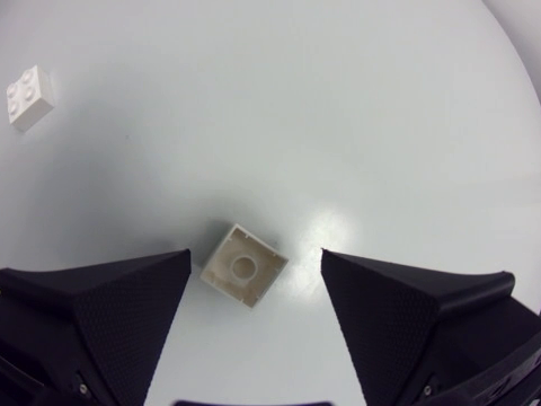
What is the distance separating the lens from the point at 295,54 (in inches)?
5.84

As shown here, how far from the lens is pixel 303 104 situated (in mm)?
148

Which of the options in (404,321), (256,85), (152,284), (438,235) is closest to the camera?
(404,321)

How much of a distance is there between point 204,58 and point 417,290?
15.8 cm

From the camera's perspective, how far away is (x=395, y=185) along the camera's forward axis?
15.9cm

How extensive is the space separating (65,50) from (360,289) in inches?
8.98

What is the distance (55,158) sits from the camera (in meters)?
0.12

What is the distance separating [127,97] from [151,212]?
0.07m

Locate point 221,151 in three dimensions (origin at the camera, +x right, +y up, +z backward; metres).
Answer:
(-0.027, 0.028, -0.137)

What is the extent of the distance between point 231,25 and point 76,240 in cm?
16.9

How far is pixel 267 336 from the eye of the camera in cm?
13.9

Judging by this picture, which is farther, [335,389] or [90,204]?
[335,389]

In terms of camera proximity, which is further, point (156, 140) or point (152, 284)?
point (156, 140)

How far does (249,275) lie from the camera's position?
122 mm

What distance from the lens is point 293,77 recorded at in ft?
0.48

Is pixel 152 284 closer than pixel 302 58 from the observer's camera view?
Yes

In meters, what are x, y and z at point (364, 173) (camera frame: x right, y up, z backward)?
(0.060, 0.018, -0.155)

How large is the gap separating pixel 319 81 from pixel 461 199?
15.4 cm

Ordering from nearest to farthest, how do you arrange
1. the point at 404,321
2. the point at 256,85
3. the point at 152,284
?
the point at 404,321, the point at 152,284, the point at 256,85

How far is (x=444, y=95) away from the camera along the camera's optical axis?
0.18 meters

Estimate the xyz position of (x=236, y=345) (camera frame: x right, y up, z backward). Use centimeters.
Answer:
(-2.0, -8.5, -13.5)

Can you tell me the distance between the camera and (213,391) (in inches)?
5.16

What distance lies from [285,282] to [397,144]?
0.12 metres
